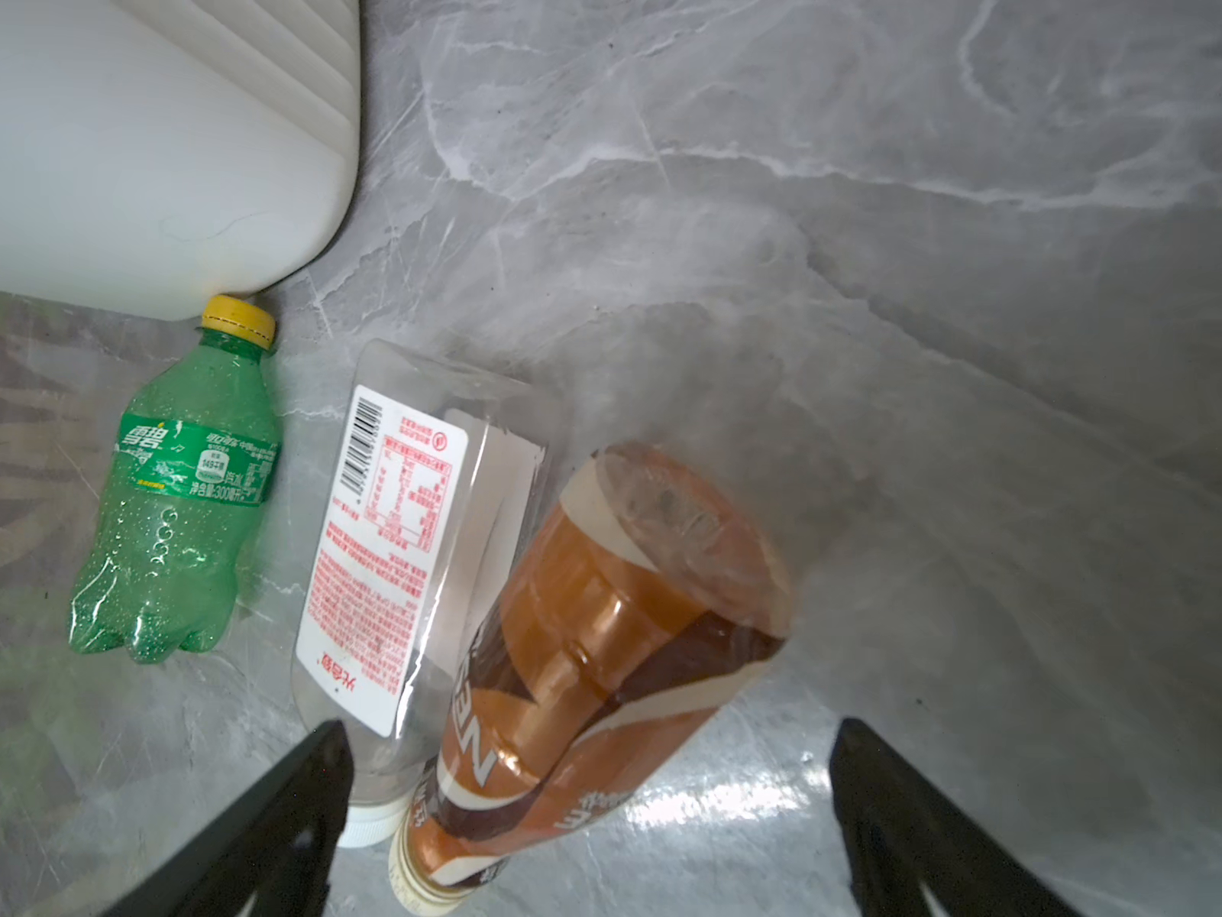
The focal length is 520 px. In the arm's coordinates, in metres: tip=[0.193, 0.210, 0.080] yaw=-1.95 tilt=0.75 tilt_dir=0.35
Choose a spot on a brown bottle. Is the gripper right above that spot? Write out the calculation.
Brown bottle: at (608, 635)
Spot straight below the gripper: (608, 727)
Offset right in the image: about 0.003 m
Offset up in the image: about 0.019 m
Image right, in the arm's axes = (cos(yaw), sin(yaw)) = (cos(-1.95), sin(-1.95)) = (-0.370, -0.929)
Image up, in the arm's axes = (-sin(yaw), cos(yaw)) = (0.929, -0.370)
Move = offset right * image right + offset up * image up = 0.003 * (-0.370, -0.929) + 0.019 * (0.929, -0.370) = (0.017, -0.010) m
New position = tip + move = (0.193, 0.210) + (0.017, -0.010) = (0.210, 0.200) m
Length of the move = sqrt(0.017^2 + (-0.010)^2) = 0.01972 m
Lined up (within 0.02 m)? 0.01972 < 0.02, so yes
